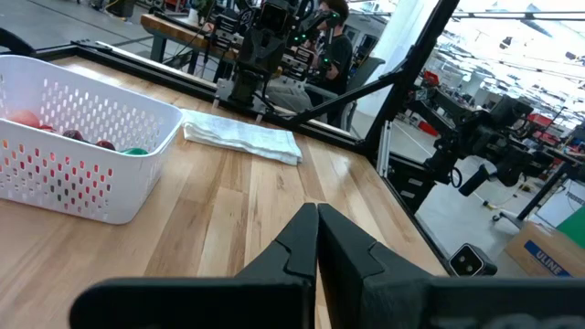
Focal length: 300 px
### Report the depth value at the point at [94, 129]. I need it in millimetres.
365 millimetres

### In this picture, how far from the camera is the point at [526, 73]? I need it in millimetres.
4133 millimetres

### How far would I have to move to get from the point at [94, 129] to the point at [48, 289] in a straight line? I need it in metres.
0.22 metres

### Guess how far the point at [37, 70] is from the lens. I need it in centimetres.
33 centimetres

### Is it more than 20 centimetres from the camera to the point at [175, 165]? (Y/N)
Y

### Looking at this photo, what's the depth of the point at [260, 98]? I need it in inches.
29 inches

